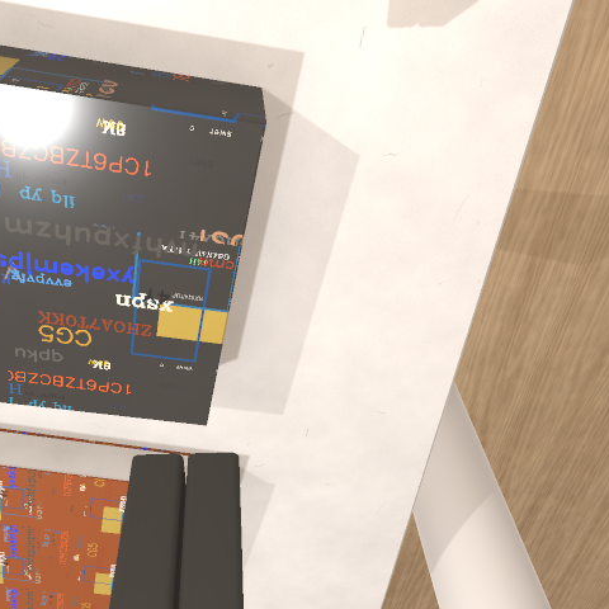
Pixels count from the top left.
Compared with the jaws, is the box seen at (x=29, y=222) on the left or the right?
left
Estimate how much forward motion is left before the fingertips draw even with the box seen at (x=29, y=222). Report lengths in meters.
0.140
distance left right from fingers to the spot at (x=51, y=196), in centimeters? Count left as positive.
5.9
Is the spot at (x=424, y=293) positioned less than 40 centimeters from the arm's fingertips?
Yes
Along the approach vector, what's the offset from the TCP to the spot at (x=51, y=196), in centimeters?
14.0
